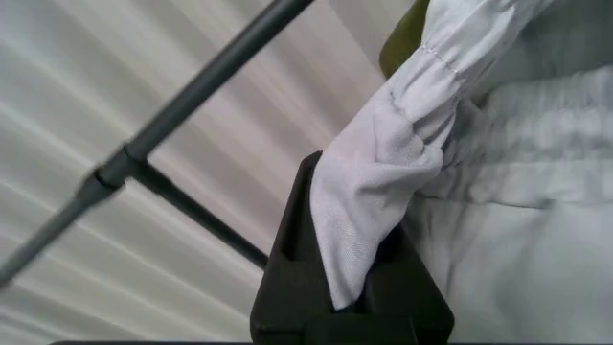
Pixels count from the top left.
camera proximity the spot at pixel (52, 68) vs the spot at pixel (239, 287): spot at pixel (52, 68)
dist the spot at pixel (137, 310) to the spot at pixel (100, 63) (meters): 0.932
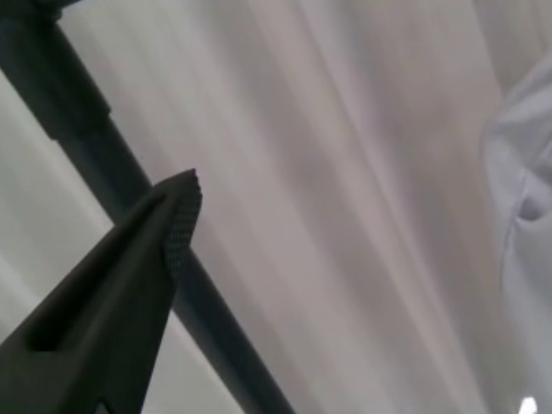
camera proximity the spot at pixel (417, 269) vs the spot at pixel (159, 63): spot at pixel (159, 63)
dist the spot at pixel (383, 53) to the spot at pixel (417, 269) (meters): 0.384
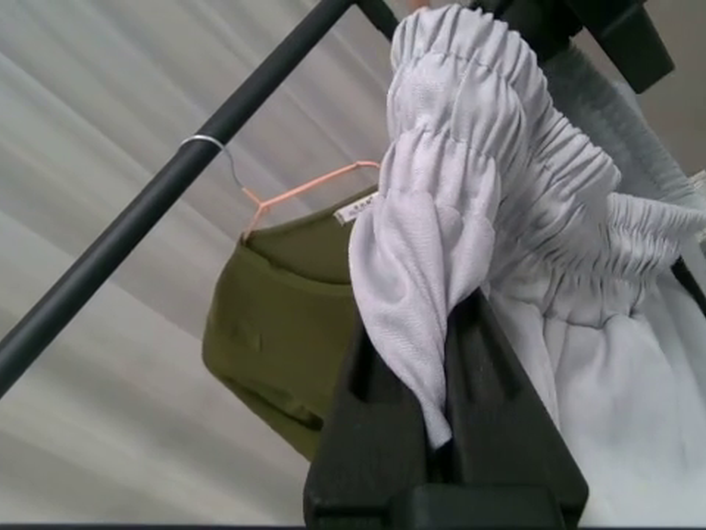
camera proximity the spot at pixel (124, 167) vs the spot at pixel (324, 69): spot at pixel (124, 167)
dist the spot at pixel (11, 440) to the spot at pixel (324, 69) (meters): 0.975
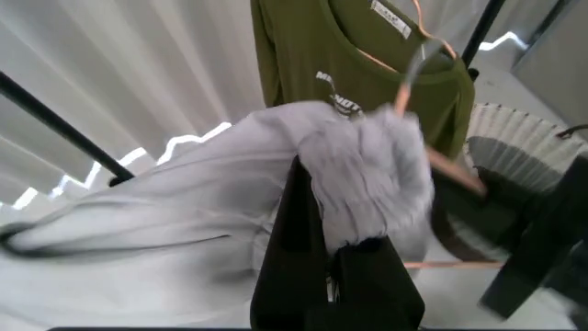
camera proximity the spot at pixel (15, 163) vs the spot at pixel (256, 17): spot at pixel (256, 17)
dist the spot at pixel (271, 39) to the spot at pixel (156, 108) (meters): 0.863
